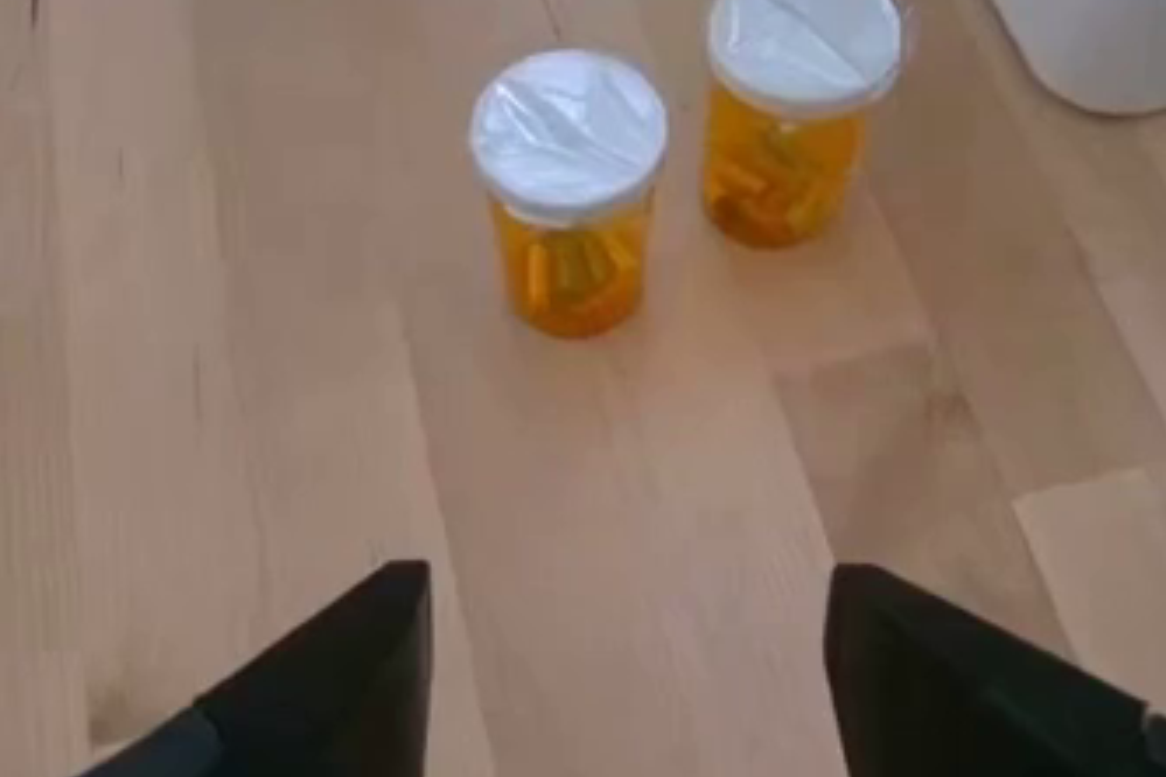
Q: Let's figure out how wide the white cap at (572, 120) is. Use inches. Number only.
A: 1.7
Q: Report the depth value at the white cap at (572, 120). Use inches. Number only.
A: 10.1
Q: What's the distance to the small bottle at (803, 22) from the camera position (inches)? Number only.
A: 10.4
